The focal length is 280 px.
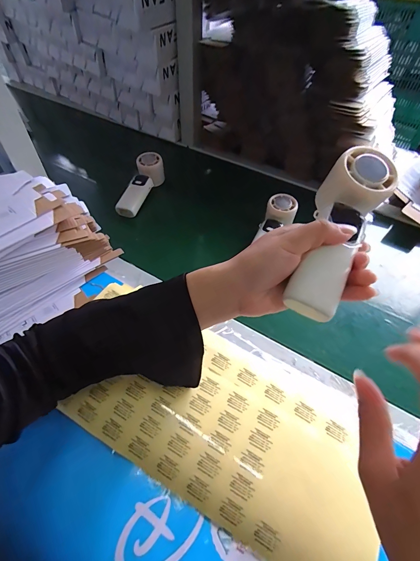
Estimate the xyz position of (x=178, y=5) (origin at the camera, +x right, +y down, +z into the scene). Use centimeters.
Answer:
(-6.5, -55.7, 56.9)

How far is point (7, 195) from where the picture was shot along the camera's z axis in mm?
363

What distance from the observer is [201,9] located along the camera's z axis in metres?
0.583

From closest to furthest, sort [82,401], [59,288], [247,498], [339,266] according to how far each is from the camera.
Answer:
[339,266]
[247,498]
[82,401]
[59,288]

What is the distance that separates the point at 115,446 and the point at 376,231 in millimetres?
656

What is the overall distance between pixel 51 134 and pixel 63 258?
871mm

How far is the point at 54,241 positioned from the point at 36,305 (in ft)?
0.351

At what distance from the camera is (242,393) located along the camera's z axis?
329 mm

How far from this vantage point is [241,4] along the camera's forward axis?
540 mm

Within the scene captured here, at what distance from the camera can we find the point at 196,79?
2.206 ft

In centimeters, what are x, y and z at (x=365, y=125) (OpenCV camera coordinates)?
(28.8, -28.7, 52.0)

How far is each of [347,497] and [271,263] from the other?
0.775 feet

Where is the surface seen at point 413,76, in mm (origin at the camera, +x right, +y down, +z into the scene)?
(1348, -1348, 1862)

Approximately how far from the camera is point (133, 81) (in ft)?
2.242

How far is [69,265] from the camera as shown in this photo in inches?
15.87

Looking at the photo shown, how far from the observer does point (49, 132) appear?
3.295 feet

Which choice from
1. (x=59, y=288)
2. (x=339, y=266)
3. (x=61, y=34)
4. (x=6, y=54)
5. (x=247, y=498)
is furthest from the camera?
(x=6, y=54)

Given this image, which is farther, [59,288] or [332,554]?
[59,288]

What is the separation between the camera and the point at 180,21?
0.590m

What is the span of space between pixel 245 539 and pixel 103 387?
0.208 m

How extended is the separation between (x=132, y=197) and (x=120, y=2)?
0.385 meters

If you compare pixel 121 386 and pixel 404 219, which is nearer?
pixel 121 386

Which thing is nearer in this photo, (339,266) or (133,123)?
(339,266)
